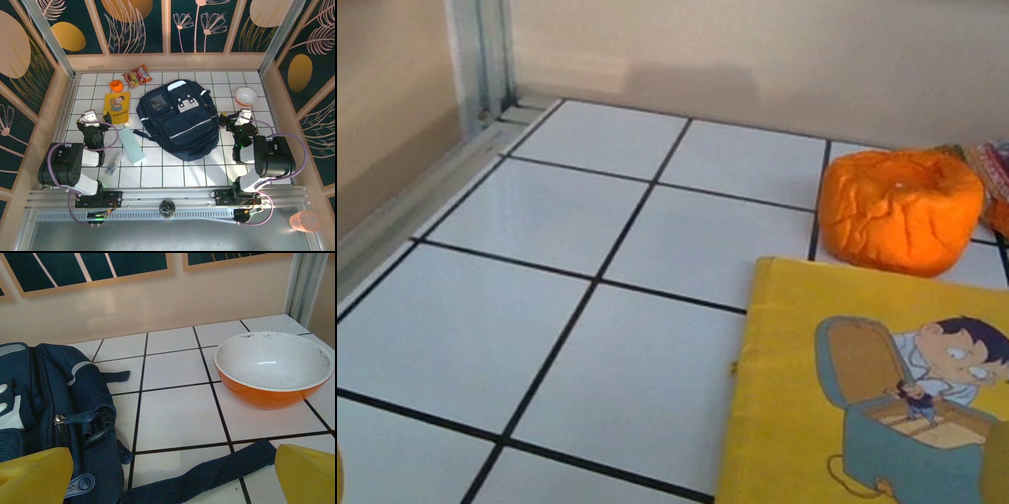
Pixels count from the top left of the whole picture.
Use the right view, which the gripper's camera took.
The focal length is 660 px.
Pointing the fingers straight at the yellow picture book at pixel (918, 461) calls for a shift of 3.5 inches to the right and 4.0 inches down.
